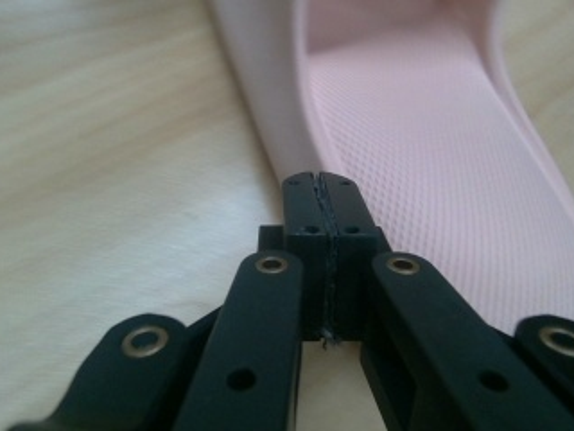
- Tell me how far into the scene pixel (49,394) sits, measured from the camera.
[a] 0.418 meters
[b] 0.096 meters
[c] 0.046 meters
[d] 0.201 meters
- [b] 0.096 meters
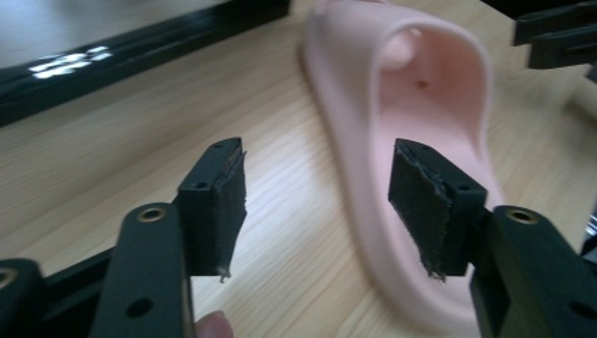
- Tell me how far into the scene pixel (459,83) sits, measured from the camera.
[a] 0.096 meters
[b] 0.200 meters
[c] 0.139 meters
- [b] 0.200 meters
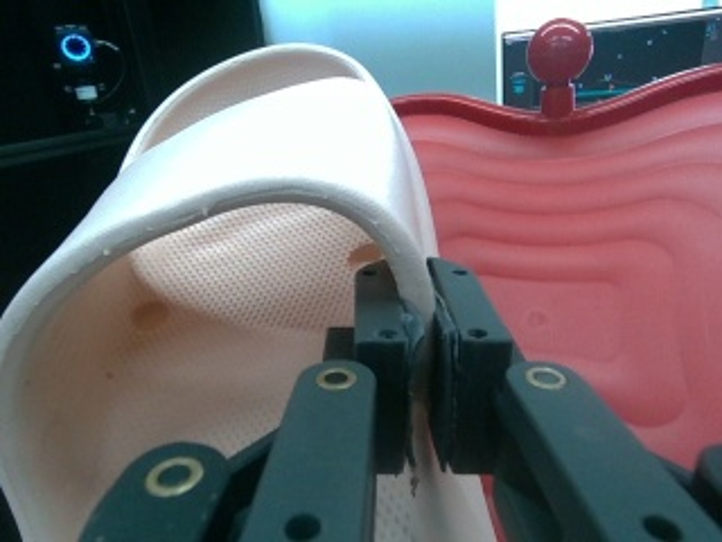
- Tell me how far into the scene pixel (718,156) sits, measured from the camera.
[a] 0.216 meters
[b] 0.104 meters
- [a] 0.216 meters
